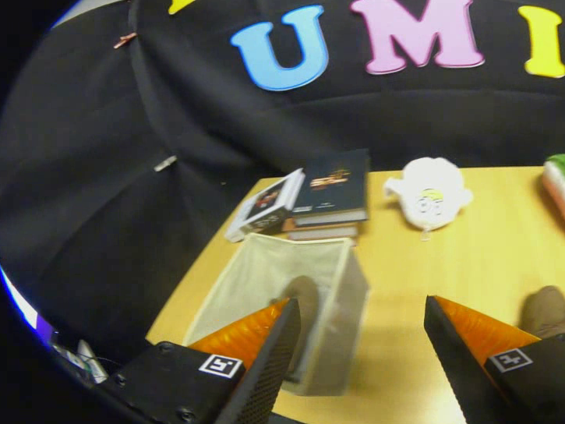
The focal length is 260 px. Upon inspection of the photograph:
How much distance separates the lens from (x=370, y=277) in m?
0.47

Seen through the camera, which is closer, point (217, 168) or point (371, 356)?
point (371, 356)

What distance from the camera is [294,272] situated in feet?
1.55

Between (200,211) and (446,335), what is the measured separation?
1168 mm

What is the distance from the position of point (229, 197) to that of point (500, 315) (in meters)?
1.09

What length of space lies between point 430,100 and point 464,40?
25.0 centimetres

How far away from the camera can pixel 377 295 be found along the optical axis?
433mm

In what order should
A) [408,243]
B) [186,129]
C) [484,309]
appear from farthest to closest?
[186,129], [408,243], [484,309]

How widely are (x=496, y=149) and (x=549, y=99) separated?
299 millimetres

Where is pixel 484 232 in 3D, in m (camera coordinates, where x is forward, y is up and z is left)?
(0.412, -0.057, -0.414)

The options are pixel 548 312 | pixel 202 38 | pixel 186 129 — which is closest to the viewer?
pixel 548 312

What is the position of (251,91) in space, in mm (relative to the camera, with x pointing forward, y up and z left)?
(796, 464, 137)

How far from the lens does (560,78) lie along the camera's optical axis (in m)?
0.30

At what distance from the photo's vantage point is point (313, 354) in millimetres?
233

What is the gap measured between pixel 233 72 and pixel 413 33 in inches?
23.36

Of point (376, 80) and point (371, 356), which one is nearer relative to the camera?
point (371, 356)

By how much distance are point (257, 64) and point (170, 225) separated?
0.81 m

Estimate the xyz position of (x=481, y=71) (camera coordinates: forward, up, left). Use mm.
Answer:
(452, 471, -523)

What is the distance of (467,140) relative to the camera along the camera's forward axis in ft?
2.05

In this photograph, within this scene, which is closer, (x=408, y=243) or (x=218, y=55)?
(x=408, y=243)

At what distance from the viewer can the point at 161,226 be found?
3.391 feet

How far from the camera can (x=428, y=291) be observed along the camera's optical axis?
0.39 meters

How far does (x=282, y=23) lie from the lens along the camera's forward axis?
57.5 centimetres
